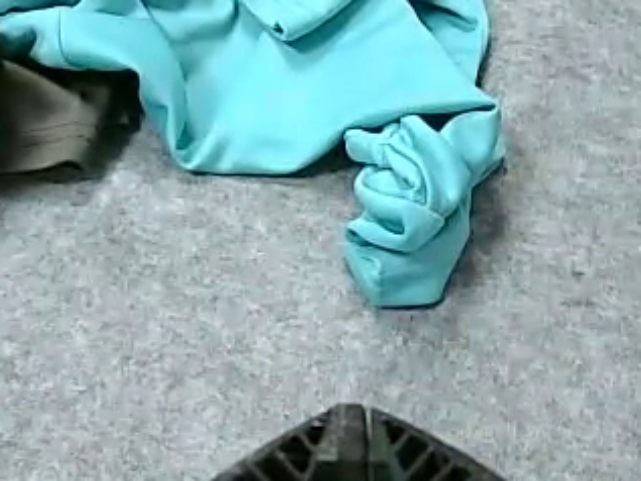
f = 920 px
The vector from the surface at (492, 362) to the surface at (425, 23) has a length of 17.7 centimeters.
The vector from the surface at (235, 172) to the surface at (603, 146) has a length of 15.5 centimeters.
The vector from the surface at (494, 9) to the surface at (9, 65) has a length of 22.1 centimeters.
